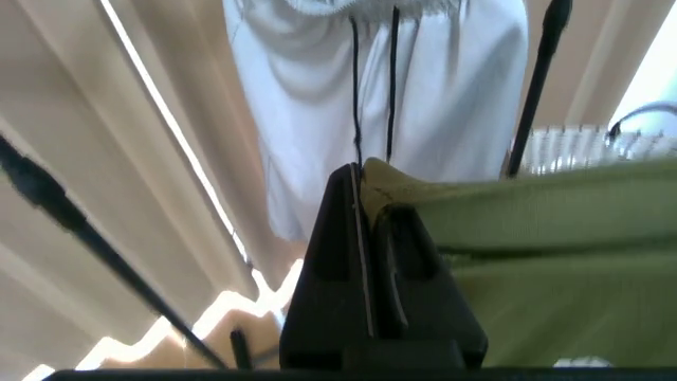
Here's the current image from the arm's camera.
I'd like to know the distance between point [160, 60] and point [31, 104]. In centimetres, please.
about 21.2 cm

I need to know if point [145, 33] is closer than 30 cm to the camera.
no

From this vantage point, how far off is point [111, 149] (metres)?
about 0.650 m

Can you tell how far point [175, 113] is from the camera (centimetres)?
about 60.8 cm

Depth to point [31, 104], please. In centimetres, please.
about 53.8 cm

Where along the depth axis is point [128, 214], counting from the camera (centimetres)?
about 73.2 cm

